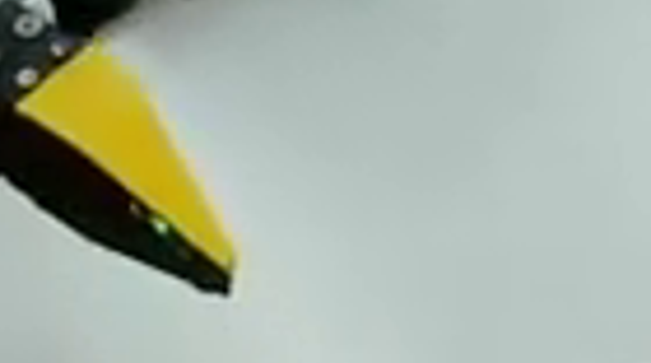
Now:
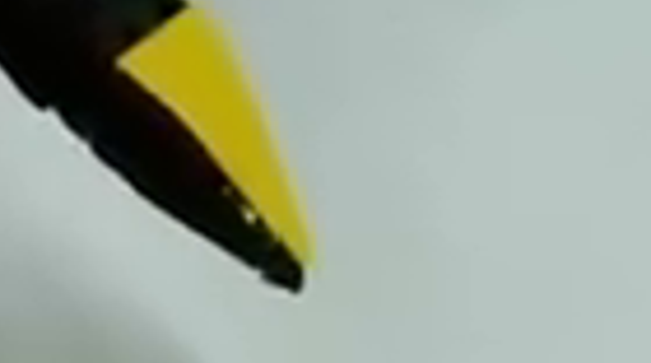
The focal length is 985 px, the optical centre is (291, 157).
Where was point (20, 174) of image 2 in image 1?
[275, 225]
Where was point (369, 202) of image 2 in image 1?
[611, 183]
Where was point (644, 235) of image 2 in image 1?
out of view
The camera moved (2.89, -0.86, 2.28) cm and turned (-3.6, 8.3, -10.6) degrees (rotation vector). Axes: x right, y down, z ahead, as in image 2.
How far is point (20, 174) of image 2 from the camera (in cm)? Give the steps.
Match in image 1: (275, 225)
Lens distortion: too large to triangulate
Estimated depth ≈ 28.8 cm
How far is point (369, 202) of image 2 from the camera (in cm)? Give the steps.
Match in image 1: (611, 183)
Lens distortion: too large to triangulate
Estimated depth ≈ 25.2 cm
